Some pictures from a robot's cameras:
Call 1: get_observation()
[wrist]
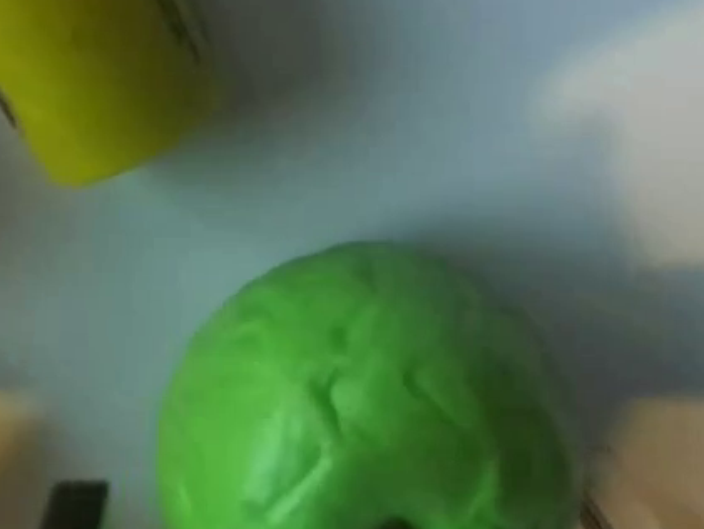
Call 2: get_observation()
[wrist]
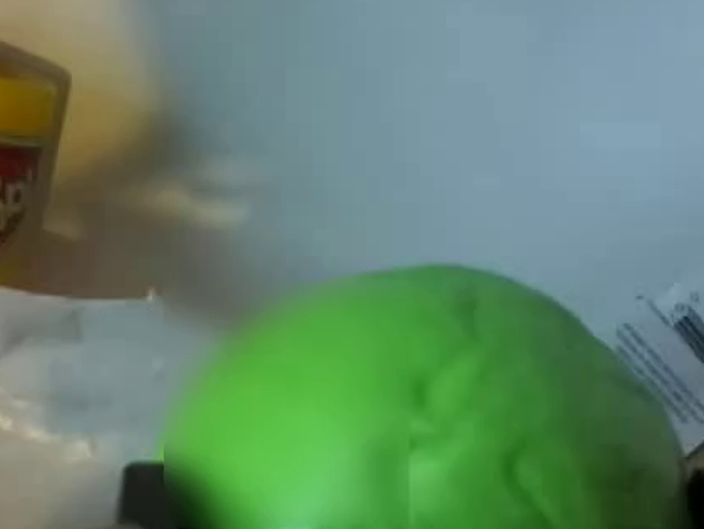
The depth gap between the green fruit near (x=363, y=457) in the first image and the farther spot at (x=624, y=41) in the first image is 5.3 cm.
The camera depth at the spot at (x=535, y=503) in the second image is 13.9 cm.
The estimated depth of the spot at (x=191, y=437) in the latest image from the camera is 14.9 cm.
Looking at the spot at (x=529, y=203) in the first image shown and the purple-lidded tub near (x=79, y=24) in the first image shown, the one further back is the spot at (x=529, y=203) in the first image shown.
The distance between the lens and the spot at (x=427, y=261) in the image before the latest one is 22.5 cm.
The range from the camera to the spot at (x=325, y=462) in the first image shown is 19.8 cm.
